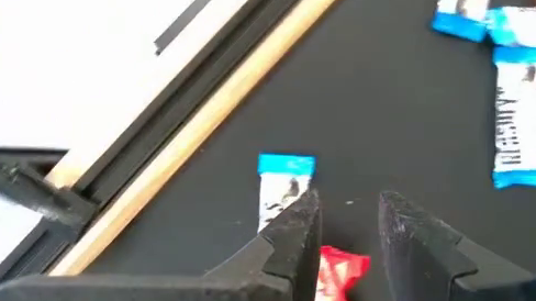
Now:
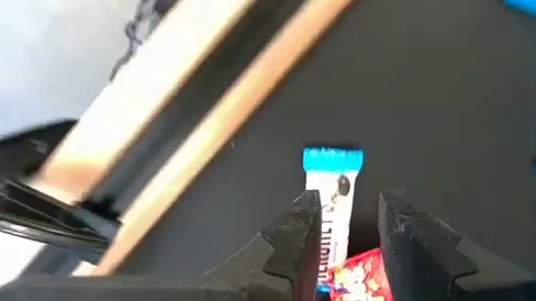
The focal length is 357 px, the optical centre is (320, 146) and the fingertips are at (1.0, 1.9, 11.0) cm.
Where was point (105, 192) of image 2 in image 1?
[90, 182]
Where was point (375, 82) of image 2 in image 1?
[327, 98]
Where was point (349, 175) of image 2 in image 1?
[300, 178]
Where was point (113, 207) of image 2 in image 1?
[96, 195]
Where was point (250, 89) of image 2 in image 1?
[219, 106]
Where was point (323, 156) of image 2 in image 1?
[277, 160]
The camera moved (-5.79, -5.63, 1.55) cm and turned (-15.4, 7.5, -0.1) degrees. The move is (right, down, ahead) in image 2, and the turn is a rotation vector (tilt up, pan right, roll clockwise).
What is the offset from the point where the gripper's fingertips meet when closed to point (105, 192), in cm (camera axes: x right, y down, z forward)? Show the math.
Match in image 1: (90, 182)
Lens distortion: small
Without the rotation = (90, 182) rotated by (15.4, -7.5, 0.1) degrees = (14, 83)
Shift in y = 83 - 192 = -109 px
Pixels from centre = 83 - 146 = -63 px
Depth = (focal length × move down - pixels from centre × move ahead) / shift = (357 × (-5.63) - (-63) × 1.55) / (-109) = (-2009.91 - (-97.65)) / (-109) = -1912.26 / (-109) = 17.5 cm
Right of the camera ≈ -10.7 cm
Down from the camera ≈ 2.3 cm
From the fingertips = (right, down, depth) - fingertips = (-10.7, 2.3, 17.5) - (1.0, 1.9, 11.0) = (-11.7, 0.4, 6.5) cm
Between the fingers? no
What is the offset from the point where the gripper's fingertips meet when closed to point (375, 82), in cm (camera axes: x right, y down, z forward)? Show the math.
Match in image 1: (327, 98)
Lens distortion: small
Without the rotation = (327, 98) rotated by (15.4, -7.5, 0.1) degrees = (279, -7)
Shift in x = 279 - 375 = -96 px
Pixels from centre = 279 - 320 = -41 px
Depth = (focal length × move right - pixels from centre × move ahead) / shift = (357 × (-5.79) - (-41) × 1.55) / (-96) = (-2067.03 - (-63.55)) / (-96) = -2003.48 / (-96) = 20.9 cm
Right of the camera = (x - centre x) × depth / focal length = (375 - 320) × 20.9 / 357 = 3.2 cm
Down from the camera = (y - centre y) × depth / focal length = (82 - 146) × 20.9 / 357 = -3.7 cm
From the fingertips = (right, down, depth) - fingertips = (3.2, -3.7, 20.9) - (1.0, 1.9, 11.0) = (2.2, -5.6, 9.9) cm
Between the fingers? no
